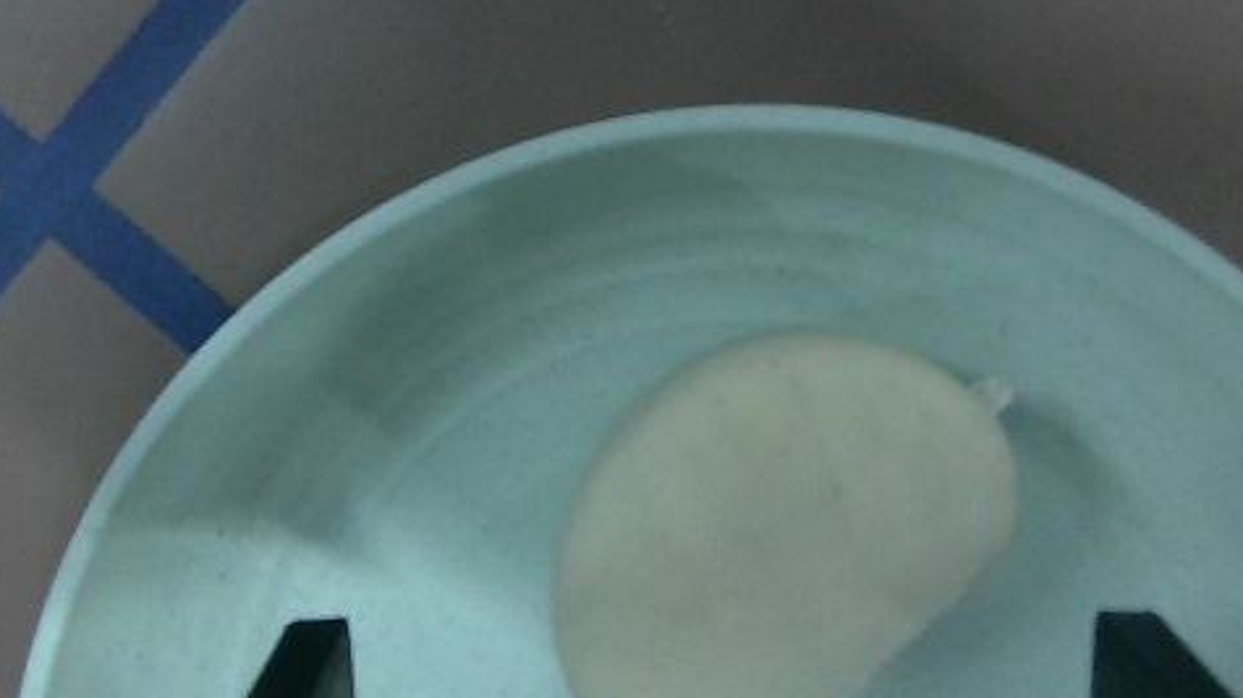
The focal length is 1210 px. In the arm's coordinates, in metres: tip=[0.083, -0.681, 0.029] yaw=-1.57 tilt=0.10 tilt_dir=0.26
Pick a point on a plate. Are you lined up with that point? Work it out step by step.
Plate: pixel (370, 453)
Spot straight below the gripper: (713, 644)
Error right in the picture ≈ -0.049 m
Error up in the picture ≈ 0.023 m
Picture right, in the arm's axes = (cos(yaw), sin(yaw)) = (cos(-1.57), sin(-1.57)) = (0.001, -1.000)
Picture up, in the arm's axes = (-sin(yaw), cos(yaw)) = (1.000, 0.001)
Move = error right · picture right + error up · picture up = -0.049 · (0.001, -1.000) + 0.023 · (1.000, 0.001) = (0.023, 0.049) m
New position = tip + move = (0.083, -0.681) + (0.023, 0.049) = (0.106, -0.632) m
Distance to move = √(0.023² + 0.049²) = 0.054 m
Lined up (within 0.02 m)? 0.054 ≥ 0.02, so no
